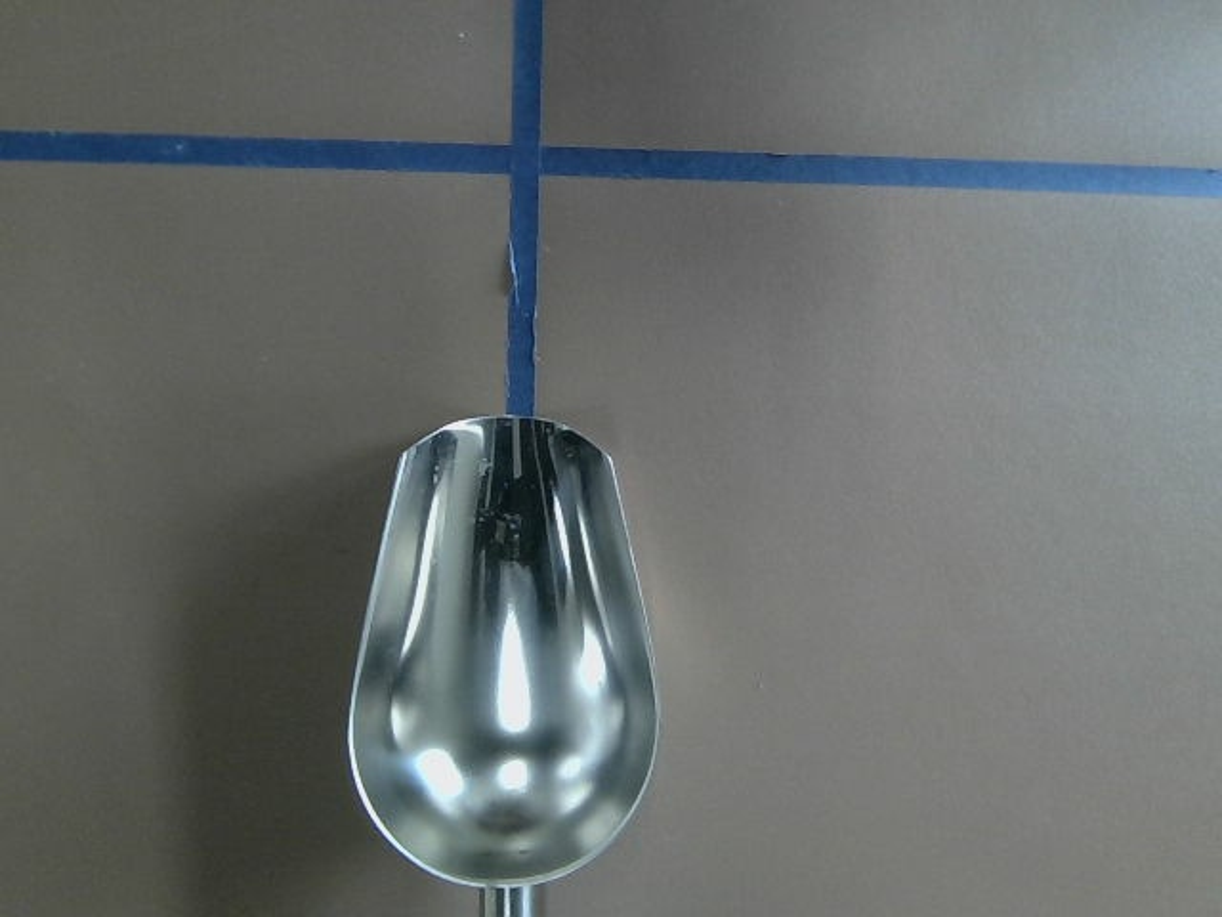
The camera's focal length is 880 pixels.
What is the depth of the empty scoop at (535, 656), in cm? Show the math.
Real span: about 9.6 cm
Edges: (361, 634), (653, 672)
Apparent span = sqrt((653 - 361)^2 + (672 - 634)^2) = 294 px
Depth = focal length * real span / apparent span = 880 * 9.6 / 294 = 28.7 cm
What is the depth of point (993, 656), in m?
0.326
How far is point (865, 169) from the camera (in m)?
0.314
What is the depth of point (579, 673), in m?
0.295
